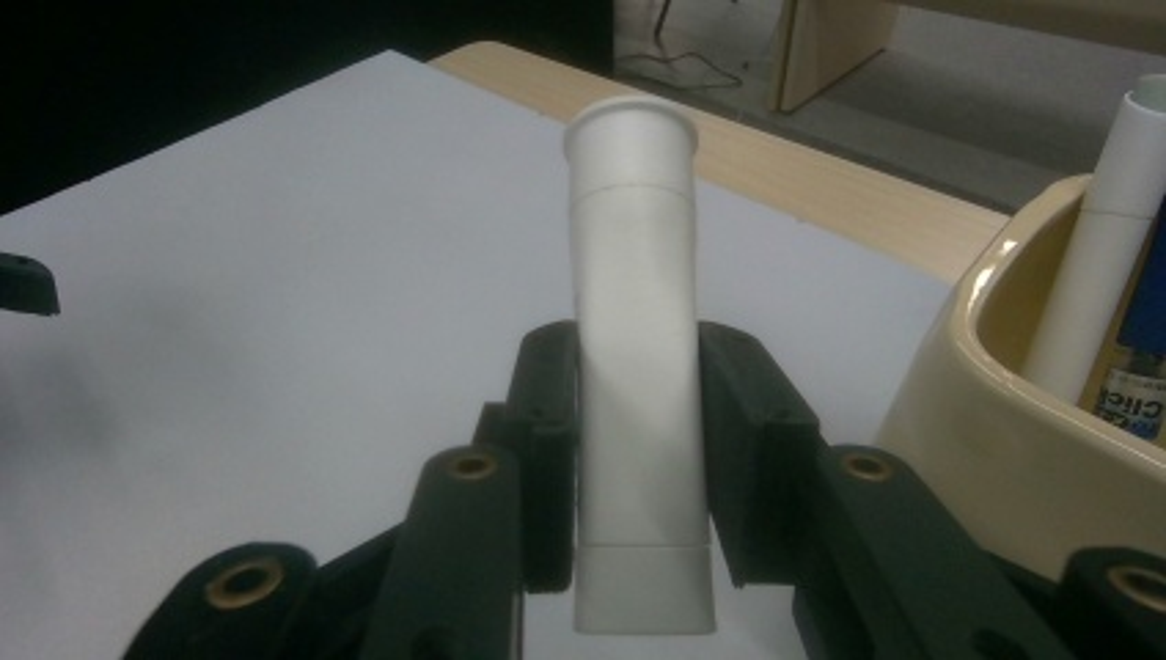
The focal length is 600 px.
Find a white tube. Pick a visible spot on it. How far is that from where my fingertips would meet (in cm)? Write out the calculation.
Where the fingertips would meet: pixel (629, 365), depth ≈ 11.2 cm
White tube: pixel (633, 342), depth ≈ 9.5 cm
Forward = object depth - fingertip depth = 9.5 - 11.2 = -1.7 cm
Right of the fingertips ≈ -0.1 cm
Down from the fingertips ≈ -0.5 cm
Distance = sqrt(forward^2 + right^2 + down^2) = sqrt((-1.7)^2 + (-0.1)^2 + (-0.5)^2) = 1.8 cm
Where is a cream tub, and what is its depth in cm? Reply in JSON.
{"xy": [1016, 455], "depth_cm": 10.4}
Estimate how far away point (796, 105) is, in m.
1.732
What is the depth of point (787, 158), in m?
0.389
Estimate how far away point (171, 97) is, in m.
0.911
